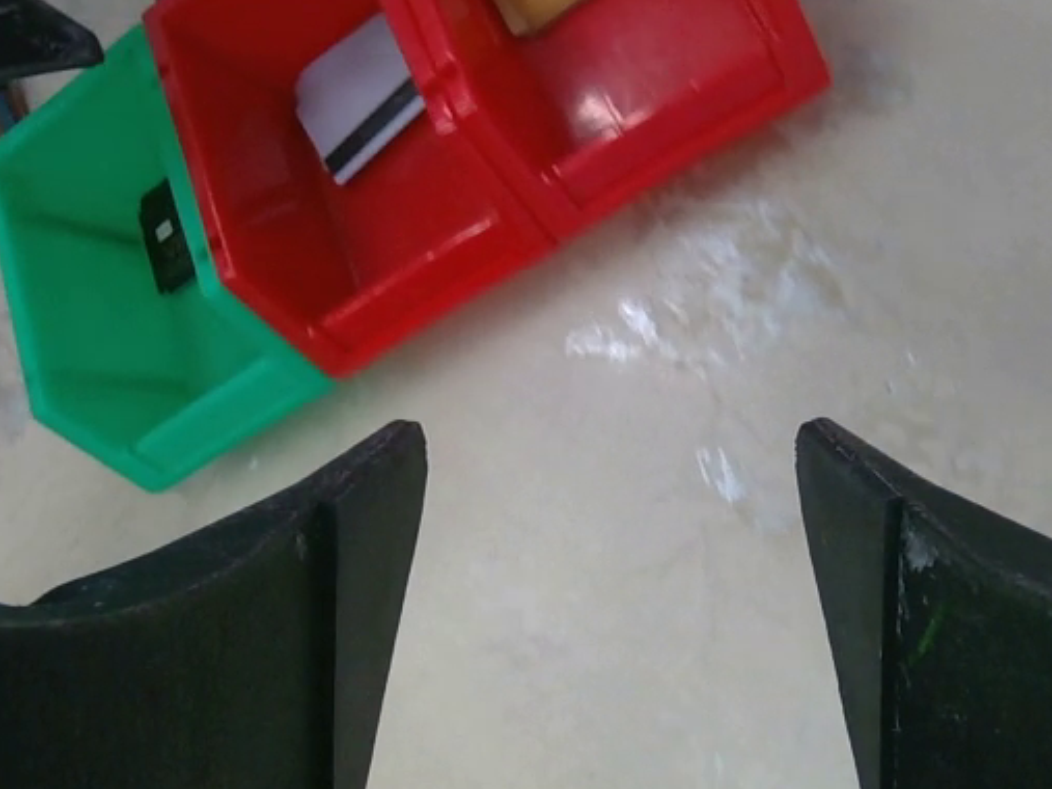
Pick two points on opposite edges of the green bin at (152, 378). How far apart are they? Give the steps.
Real span ≈ 18.3 cm
Opposite edges: (31, 115), (213, 456)
Span in pixels = √((213 - 31)² + (456 - 115)²) = 387 px
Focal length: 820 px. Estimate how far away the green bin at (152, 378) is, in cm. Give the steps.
Depth = focal length × real span / span in pixels = 820 × 18.3 / 387 = 38.8 cm
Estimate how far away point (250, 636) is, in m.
0.08
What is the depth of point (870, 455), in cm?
12.0
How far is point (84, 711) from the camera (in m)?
0.06
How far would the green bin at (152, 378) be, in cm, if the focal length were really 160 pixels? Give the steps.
Depth = focal length × real span / span in pixels = 160 × 18.3 / 387 = 7.6 cm
